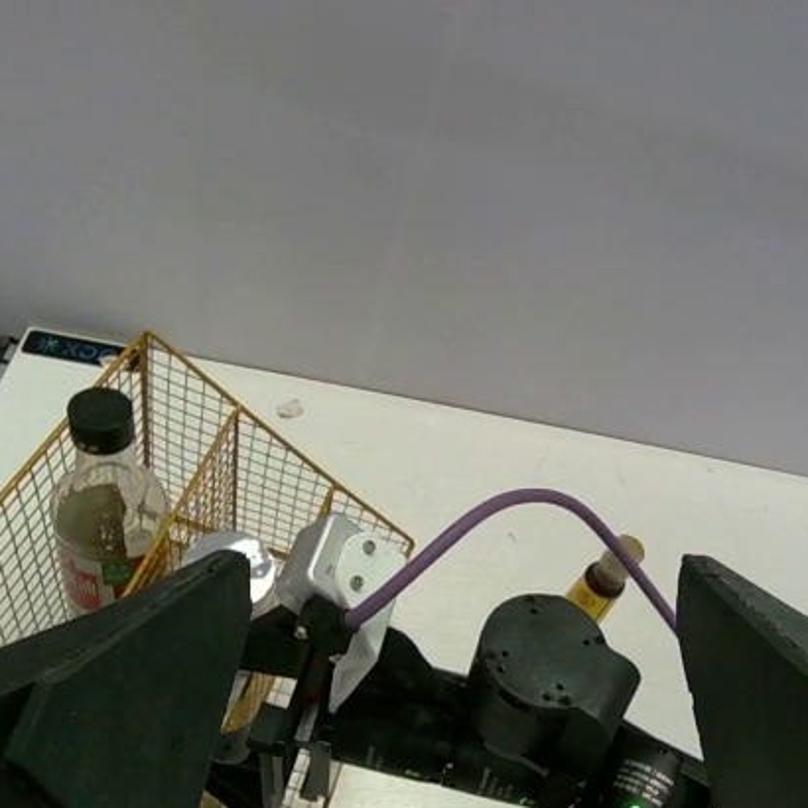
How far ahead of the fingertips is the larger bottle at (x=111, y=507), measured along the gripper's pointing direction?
182 millimetres
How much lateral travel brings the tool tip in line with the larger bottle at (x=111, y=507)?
210 millimetres to the left
